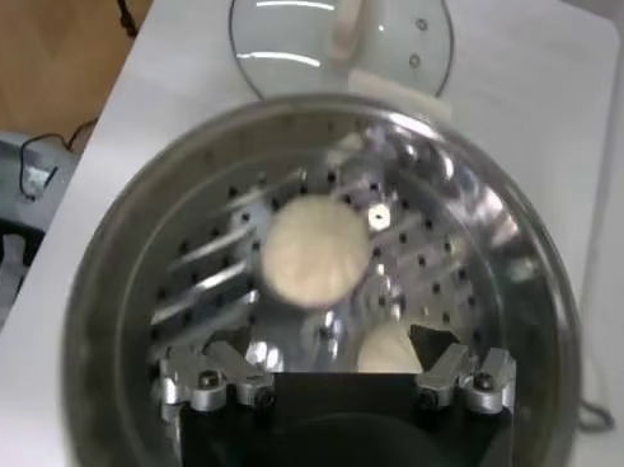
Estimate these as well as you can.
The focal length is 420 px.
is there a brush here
Nope
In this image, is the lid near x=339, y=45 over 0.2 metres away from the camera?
Yep
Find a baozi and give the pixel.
x=383, y=349
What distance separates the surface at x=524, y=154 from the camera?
0.527 metres
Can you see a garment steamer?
Nope
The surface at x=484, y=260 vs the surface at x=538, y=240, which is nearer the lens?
The surface at x=538, y=240
